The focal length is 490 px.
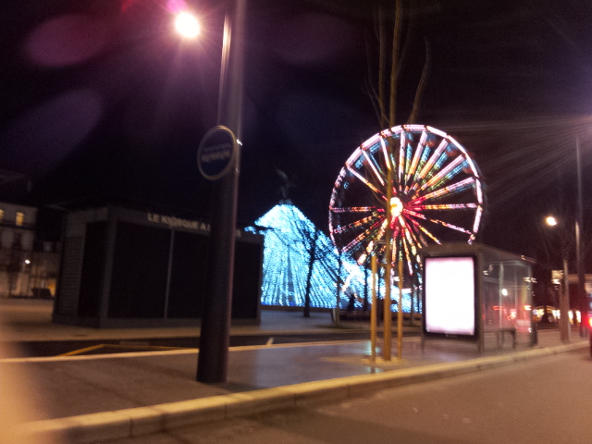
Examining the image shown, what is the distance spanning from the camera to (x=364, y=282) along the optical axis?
38219mm

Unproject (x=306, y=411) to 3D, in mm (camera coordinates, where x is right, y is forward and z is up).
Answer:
(151, 6973, -2678)

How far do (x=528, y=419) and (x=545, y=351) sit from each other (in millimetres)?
11889

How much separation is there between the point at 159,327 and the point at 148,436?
1520 cm

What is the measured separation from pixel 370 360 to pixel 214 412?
6207 millimetres

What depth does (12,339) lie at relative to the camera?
13.0m

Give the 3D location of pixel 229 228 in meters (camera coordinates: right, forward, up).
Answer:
(-1.06, 7.88, -0.11)

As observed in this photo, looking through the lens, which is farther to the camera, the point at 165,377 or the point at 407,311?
the point at 407,311

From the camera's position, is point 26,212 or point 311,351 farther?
point 26,212

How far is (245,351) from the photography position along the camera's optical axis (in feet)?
40.3

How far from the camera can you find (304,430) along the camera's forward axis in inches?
234

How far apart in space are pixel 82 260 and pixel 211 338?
1395 centimetres

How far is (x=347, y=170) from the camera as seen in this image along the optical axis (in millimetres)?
27922

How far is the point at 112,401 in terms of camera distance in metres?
6.09

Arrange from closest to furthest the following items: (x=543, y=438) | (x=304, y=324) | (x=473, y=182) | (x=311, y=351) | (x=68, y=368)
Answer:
1. (x=543, y=438)
2. (x=68, y=368)
3. (x=311, y=351)
4. (x=473, y=182)
5. (x=304, y=324)

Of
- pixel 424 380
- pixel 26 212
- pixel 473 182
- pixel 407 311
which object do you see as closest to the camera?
pixel 424 380

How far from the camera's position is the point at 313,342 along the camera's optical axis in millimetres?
17031

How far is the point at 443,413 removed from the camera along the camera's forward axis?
282 inches

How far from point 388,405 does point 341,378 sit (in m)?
1.31

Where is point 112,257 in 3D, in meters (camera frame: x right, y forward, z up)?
(-6.91, 18.53, -1.34)

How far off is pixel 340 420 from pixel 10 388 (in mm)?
4468

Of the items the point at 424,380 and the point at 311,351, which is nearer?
the point at 424,380

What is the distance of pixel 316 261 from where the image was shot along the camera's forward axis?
4100cm
